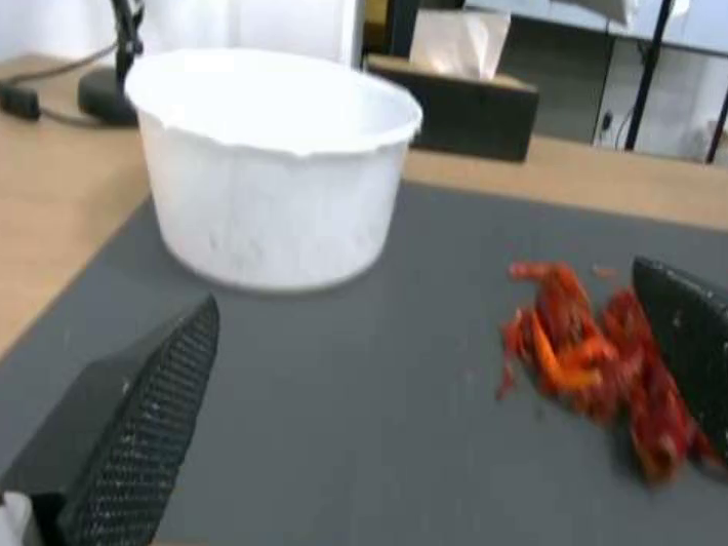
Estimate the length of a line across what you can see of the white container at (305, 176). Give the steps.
Real span: about 17.1 cm
Edge pixels: (144, 152), (396, 190)
Span in the image = sqrt((396 - 144)^2 + (190 - 152)^2) = 255 px
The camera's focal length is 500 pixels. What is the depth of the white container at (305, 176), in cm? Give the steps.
Distance = focal length * real span / span in the image = 500 * 17.1 / 255 = 33.5 cm
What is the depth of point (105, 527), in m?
0.078
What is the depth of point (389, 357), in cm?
31.9
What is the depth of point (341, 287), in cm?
36.8
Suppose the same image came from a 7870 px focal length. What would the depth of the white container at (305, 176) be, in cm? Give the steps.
Distance = focal length * real span / span in the image = 7870 * 17.1 / 255 = 527.8 cm
